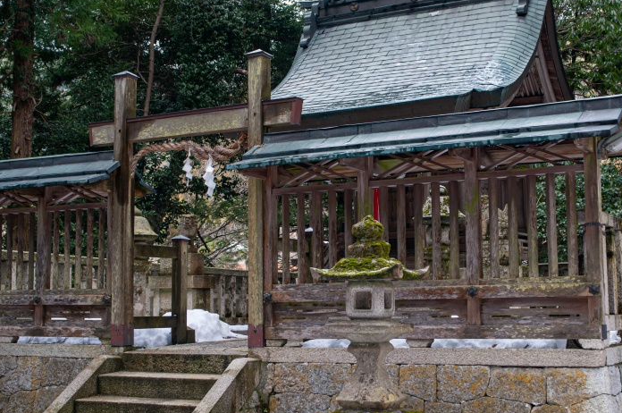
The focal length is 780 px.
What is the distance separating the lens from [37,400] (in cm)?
1039

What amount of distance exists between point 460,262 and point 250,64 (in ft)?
17.9

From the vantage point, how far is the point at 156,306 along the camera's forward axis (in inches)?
569

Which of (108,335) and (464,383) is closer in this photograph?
(464,383)

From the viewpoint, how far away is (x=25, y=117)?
645 inches

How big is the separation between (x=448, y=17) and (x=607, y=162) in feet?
20.8

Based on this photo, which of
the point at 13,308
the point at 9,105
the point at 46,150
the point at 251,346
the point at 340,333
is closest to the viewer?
the point at 340,333

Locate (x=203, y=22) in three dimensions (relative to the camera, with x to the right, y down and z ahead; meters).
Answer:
(-2.95, -5.03, 21.34)

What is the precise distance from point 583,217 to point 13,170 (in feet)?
24.8

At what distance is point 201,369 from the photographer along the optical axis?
9410mm

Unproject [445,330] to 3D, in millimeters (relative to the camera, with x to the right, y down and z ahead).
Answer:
(1433, 1319, 8257)

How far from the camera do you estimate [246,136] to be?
32.4 feet

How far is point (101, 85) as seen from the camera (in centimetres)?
2104

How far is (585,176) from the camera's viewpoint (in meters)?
7.65

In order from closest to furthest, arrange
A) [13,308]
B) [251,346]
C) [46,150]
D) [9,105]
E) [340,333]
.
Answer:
1. [340,333]
2. [251,346]
3. [13,308]
4. [46,150]
5. [9,105]

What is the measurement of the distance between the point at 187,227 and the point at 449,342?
6378 mm

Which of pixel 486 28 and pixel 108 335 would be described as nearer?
pixel 108 335

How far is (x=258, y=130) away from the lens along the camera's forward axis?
31.4 ft

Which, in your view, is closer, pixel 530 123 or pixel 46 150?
pixel 530 123

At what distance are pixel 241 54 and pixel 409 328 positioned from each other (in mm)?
15745

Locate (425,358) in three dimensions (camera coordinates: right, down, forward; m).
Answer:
(1.22, 1.62, 8.26)

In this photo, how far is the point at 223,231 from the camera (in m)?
29.5

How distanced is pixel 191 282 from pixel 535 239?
7.37 m
